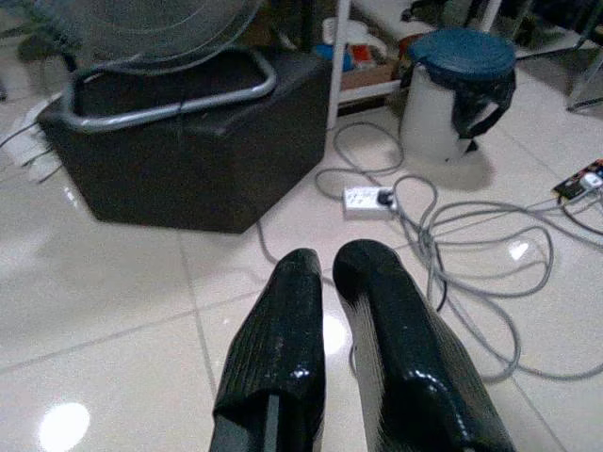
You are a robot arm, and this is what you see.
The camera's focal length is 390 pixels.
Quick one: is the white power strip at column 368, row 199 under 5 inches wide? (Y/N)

Y

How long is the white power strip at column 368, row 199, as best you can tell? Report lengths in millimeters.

roughly 138 millimeters

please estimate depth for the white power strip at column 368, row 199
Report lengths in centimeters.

roughly 101.5 centimeters

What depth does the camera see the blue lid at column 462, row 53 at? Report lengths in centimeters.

roughly 96.6 centimeters

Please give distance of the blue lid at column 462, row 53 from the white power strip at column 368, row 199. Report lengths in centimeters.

roughly 43.0 centimeters

